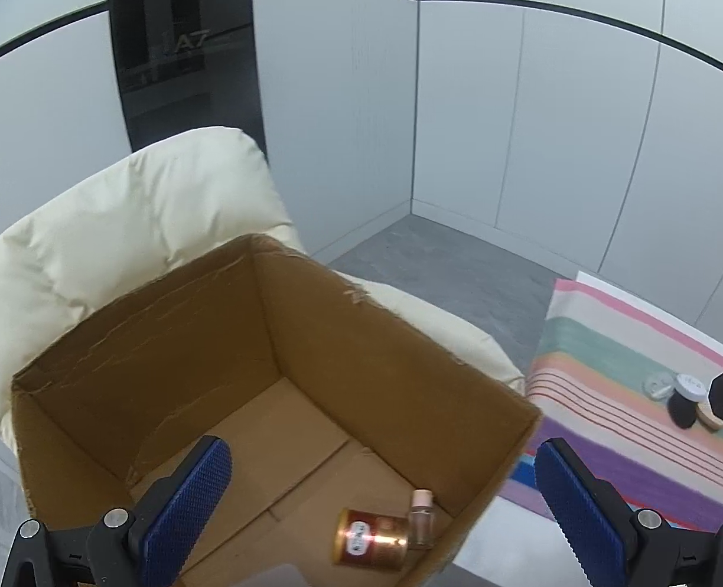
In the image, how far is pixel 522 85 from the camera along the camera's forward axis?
103.8 cm

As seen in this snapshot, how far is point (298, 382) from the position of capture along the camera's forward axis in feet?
1.408

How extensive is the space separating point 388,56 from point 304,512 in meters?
1.368

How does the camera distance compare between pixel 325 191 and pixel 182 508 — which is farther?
pixel 325 191

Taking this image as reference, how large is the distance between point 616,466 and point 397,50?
140.4 cm

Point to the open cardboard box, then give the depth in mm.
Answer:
[426, 357], 229 mm

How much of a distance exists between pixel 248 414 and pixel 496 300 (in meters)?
1.002

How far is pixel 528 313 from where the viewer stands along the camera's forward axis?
114.8cm

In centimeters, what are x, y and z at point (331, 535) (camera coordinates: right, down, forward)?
(-3.3, 23.6, 29.8)

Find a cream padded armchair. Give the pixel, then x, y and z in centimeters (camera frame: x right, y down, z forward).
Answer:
(107, 233), at (-31.3, -8.3, 36.4)

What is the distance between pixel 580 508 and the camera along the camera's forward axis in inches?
2.60

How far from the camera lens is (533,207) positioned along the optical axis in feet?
4.152

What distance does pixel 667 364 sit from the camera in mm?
396

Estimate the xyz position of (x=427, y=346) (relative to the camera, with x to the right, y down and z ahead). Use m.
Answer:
(0.041, 0.033, 0.225)

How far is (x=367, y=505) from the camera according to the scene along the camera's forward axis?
324 millimetres

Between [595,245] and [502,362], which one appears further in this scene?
[595,245]

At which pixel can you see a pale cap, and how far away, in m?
[422, 498], 0.311 m

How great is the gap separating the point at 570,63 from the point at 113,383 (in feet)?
4.536

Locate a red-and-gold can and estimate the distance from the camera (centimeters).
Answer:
(373, 540), 25.3 centimeters

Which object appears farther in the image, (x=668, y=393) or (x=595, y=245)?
(x=595, y=245)

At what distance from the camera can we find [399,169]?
1.487 m
